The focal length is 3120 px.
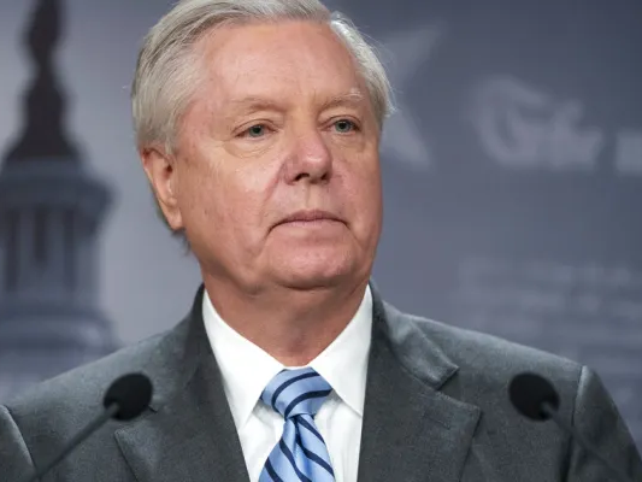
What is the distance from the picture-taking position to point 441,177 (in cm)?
767

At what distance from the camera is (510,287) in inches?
302

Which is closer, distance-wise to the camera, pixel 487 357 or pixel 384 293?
pixel 487 357

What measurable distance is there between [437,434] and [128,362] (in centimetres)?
72

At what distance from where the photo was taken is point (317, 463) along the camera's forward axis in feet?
16.0

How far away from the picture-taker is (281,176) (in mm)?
4953

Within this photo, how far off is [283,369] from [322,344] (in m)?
0.11

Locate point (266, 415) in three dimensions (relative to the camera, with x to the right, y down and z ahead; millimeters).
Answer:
(-88, 283, 5090)

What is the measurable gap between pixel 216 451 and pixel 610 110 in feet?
10.0

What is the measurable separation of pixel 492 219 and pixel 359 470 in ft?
9.33

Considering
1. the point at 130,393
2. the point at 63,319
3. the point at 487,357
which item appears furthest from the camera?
the point at 63,319

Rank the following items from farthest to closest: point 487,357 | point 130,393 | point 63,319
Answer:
point 63,319, point 487,357, point 130,393

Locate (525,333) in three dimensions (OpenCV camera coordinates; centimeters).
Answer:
(50, 23, 768)

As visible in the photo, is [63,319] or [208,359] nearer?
[208,359]

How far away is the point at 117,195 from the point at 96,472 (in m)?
2.51

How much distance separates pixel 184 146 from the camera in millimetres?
5288

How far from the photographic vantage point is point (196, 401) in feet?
16.9

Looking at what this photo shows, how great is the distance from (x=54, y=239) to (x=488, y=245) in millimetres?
1092

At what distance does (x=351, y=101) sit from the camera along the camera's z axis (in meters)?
5.19

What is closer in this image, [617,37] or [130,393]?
[130,393]

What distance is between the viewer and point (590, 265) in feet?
25.4

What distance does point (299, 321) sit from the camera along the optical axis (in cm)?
515

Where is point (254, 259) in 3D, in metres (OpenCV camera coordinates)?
(-0.11, 0.03, 5.02)
